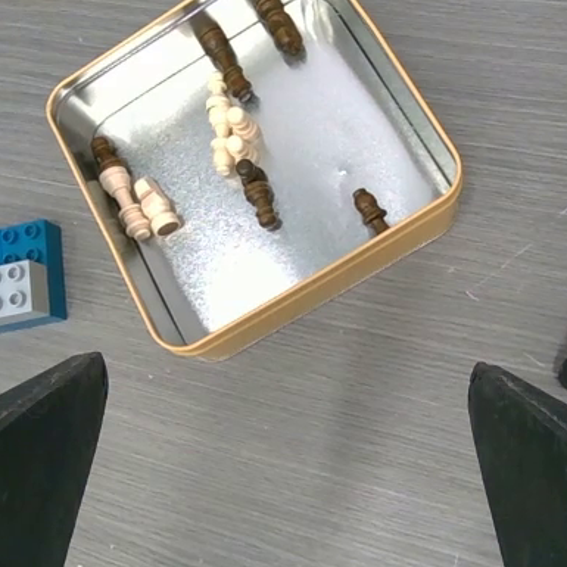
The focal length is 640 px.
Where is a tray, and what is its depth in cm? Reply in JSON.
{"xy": [224, 279], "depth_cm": 39.1}
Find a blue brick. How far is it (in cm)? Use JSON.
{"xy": [24, 242], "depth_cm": 40.5}
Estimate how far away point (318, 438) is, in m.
0.362
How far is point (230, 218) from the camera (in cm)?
39.7
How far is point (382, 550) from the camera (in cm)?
34.5
